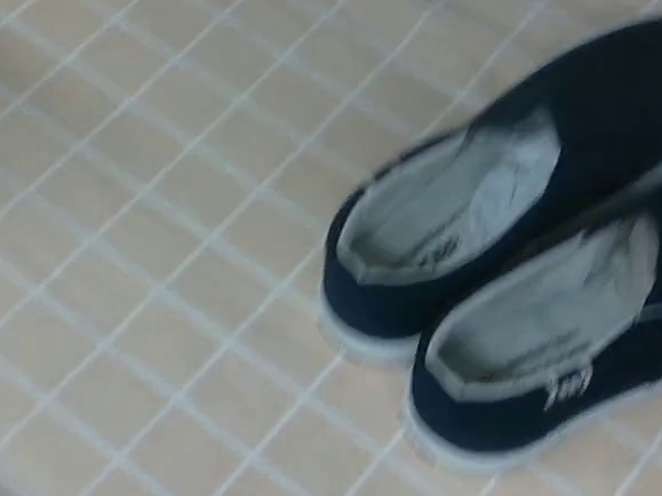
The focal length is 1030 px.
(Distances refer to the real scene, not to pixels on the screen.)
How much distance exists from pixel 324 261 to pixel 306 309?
1.10 inches

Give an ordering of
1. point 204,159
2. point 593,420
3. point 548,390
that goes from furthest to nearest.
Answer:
1. point 204,159
2. point 593,420
3. point 548,390

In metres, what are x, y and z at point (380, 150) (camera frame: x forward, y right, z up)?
(0.560, 0.027, 0.053)

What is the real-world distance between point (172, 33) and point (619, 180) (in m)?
0.269

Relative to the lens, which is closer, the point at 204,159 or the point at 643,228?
the point at 643,228

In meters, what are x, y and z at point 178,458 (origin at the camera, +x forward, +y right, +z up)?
(0.483, -0.071, -0.099)

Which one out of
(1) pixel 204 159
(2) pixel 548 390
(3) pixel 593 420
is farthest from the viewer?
(1) pixel 204 159

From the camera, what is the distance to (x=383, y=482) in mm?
475

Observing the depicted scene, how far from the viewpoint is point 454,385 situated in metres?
0.439

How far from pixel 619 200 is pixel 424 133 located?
12.2 centimetres

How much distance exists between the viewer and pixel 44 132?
22.47 inches

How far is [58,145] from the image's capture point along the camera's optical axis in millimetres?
566

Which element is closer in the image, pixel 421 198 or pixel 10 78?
pixel 421 198

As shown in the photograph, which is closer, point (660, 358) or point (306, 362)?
point (660, 358)

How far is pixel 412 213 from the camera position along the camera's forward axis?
0.494 meters

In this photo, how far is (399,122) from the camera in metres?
0.568

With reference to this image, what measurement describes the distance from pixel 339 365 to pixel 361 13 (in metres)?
0.220

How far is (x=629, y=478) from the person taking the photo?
474mm

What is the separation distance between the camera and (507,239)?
47.0 centimetres

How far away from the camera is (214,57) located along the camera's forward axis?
592 millimetres

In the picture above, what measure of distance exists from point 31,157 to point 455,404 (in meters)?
0.274

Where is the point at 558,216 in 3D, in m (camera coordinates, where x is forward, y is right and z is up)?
(0.477, 0.105, 0.014)

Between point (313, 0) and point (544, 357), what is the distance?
0.271 metres
